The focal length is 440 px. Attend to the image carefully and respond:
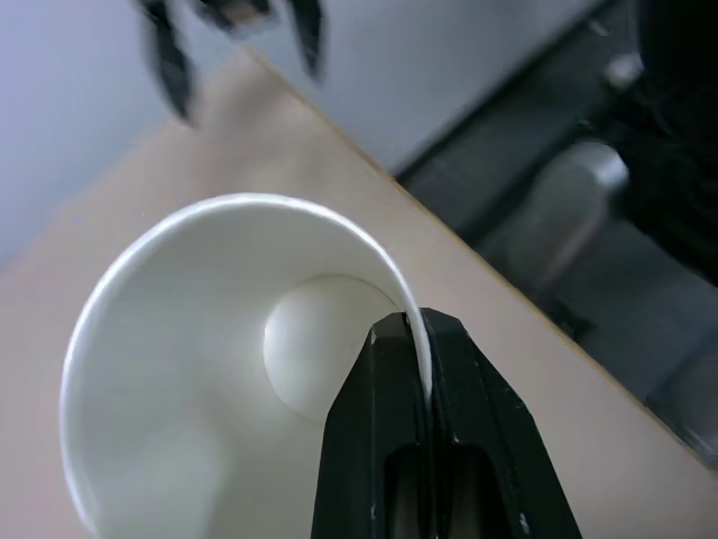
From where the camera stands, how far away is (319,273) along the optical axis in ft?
0.435

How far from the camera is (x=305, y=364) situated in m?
0.139

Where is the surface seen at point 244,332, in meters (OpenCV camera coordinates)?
(-0.035, 0.019, 0.134)

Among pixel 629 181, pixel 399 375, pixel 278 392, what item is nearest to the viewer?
pixel 399 375

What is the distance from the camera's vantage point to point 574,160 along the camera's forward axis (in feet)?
1.674

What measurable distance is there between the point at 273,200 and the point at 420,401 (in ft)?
0.124

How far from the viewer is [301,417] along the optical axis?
13.5cm

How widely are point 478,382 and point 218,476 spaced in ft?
0.229

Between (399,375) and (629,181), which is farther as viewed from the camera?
(629,181)

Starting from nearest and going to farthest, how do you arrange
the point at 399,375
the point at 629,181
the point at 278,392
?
the point at 399,375, the point at 278,392, the point at 629,181

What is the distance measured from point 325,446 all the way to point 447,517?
2.0 centimetres

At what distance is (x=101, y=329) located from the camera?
7.5 cm

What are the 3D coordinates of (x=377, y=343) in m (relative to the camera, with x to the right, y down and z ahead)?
(0.003, 0.012, 0.075)

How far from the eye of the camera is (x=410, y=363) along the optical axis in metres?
0.071

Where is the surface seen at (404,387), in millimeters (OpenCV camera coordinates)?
(7, 18, 67)

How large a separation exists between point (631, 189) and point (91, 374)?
1.843ft

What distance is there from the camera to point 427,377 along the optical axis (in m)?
0.068

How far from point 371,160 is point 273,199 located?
1.114ft

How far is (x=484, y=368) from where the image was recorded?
0.070 meters

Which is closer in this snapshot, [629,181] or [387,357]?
[387,357]

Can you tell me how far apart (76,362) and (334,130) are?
0.377m

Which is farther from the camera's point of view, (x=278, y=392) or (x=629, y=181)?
(x=629, y=181)

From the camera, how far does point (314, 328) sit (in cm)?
14.0
